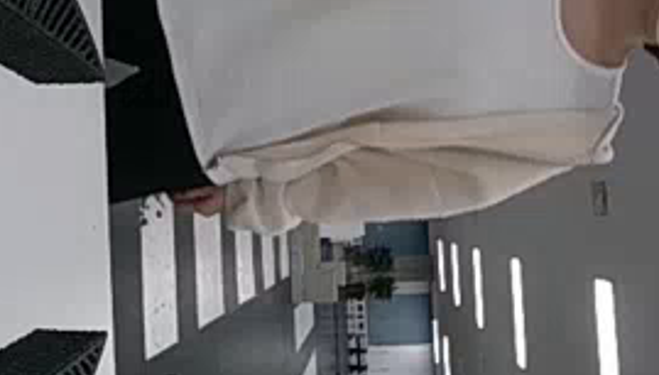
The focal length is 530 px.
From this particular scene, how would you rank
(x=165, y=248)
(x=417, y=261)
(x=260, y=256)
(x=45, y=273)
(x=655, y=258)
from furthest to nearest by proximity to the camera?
(x=417, y=261) > (x=260, y=256) > (x=655, y=258) > (x=165, y=248) > (x=45, y=273)

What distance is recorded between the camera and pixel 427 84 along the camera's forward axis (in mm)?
697

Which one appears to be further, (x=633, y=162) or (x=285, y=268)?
(x=285, y=268)

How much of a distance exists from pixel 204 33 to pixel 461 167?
397mm

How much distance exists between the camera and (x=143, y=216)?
2426mm

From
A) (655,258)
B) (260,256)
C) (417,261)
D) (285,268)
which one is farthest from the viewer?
(417,261)

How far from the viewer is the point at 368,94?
70.6 cm

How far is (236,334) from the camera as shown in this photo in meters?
3.89

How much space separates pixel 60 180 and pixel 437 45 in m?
0.47

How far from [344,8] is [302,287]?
6221 mm

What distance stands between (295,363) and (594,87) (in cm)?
623.1

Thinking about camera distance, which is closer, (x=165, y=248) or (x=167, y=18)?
(x=167, y=18)

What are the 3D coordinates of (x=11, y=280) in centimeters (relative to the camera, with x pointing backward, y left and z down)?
(-44.2, 27.9, 8.2)

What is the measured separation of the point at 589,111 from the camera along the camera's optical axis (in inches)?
28.57

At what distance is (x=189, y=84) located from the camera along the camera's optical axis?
73.3 centimetres

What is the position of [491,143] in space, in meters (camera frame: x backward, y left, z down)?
(-0.730, -0.214, -0.058)

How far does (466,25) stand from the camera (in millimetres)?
670

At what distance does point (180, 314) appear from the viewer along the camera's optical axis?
110.08 inches

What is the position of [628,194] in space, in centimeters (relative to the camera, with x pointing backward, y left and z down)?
(-353.9, -190.5, 5.1)

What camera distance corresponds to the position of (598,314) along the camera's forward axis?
397.4 centimetres

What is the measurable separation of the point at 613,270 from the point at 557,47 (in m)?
3.58

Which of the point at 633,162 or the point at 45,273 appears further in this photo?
the point at 633,162

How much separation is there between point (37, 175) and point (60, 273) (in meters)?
0.10
